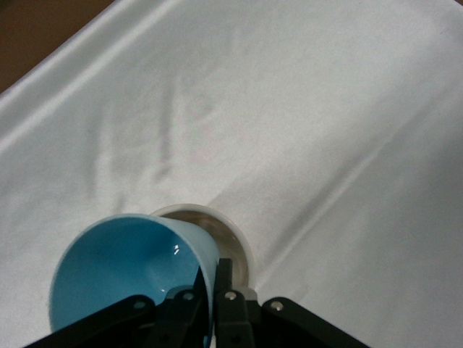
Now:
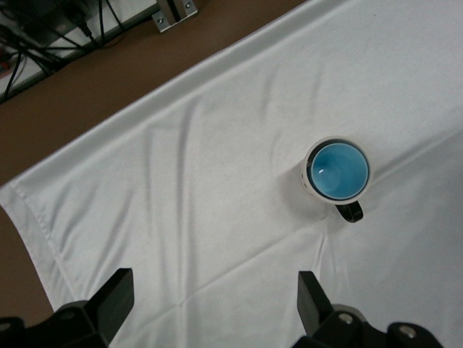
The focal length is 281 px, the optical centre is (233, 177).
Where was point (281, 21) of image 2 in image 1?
[91, 31]
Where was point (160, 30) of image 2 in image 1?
out of view
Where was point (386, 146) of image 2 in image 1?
[294, 182]
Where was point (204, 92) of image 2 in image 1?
out of view
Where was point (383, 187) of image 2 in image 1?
[307, 251]
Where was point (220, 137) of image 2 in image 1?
[26, 232]
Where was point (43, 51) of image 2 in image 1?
out of view
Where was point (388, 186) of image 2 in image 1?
[313, 248]
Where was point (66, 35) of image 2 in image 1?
out of view
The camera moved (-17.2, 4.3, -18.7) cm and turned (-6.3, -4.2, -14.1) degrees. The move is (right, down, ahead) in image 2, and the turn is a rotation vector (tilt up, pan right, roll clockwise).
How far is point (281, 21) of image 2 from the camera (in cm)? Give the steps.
Same point in image 1: (91, 31)
Lens distortion: small
Corrected for the turn = (91, 31) rotated by (6.3, 4.2, 14.1) degrees = (151, -35)
Disparity in x = 151 - 281 = -130 px
Pixels from centre = 151 - 233 = -82 px
Depth = (focal length × move right - pixels from centre × move ahead) / disparity = (281 × (-17.2) - (-82) × (-18.7)) / (-130) = (-4833.2 - 1533.4) / (-130) = -6366.6 / (-130) = 49.0 cm
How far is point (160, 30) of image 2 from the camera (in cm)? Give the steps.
Same point in image 1: out of view, so can't triangulate
Depth ≈ 51.8 cm
